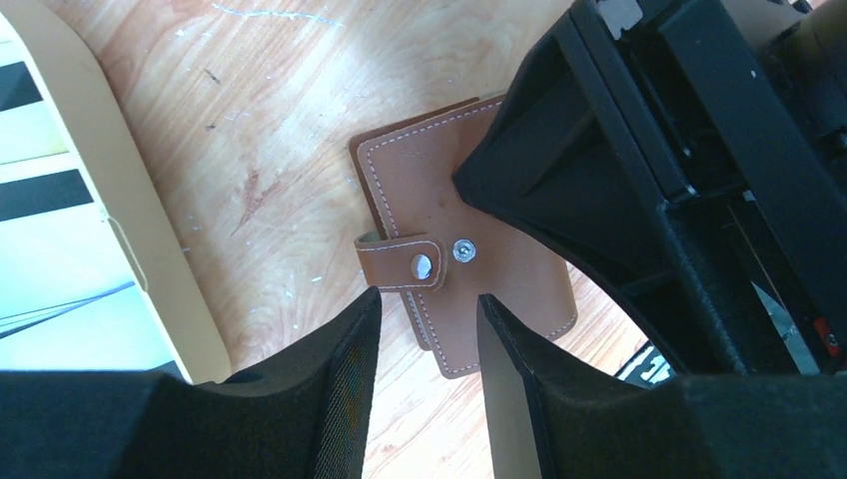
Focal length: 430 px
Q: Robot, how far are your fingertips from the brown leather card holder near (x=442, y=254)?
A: 0.023 metres
